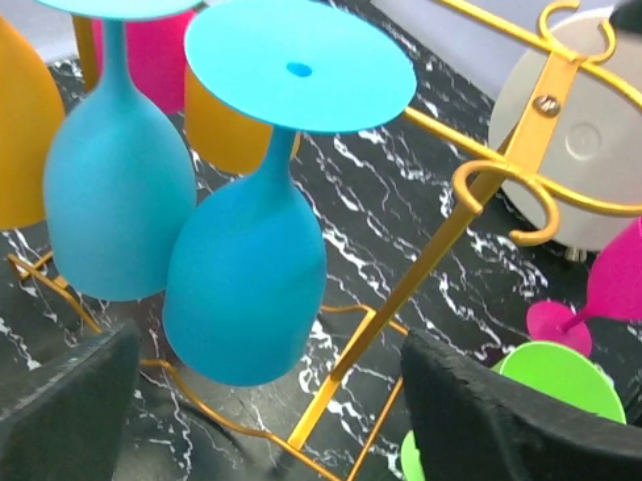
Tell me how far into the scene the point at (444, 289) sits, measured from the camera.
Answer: Approx. 56.6 centimetres
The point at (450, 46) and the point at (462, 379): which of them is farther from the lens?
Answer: The point at (450, 46)
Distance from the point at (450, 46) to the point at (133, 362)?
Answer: Approx. 84.7 centimetres
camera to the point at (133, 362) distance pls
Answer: Approx. 14.3 centimetres
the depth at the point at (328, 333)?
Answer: Approx. 49.6 centimetres
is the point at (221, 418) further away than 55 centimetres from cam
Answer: No
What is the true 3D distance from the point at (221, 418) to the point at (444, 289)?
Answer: Approx. 28.0 centimetres
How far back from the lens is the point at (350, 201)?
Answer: Approx. 60.7 centimetres
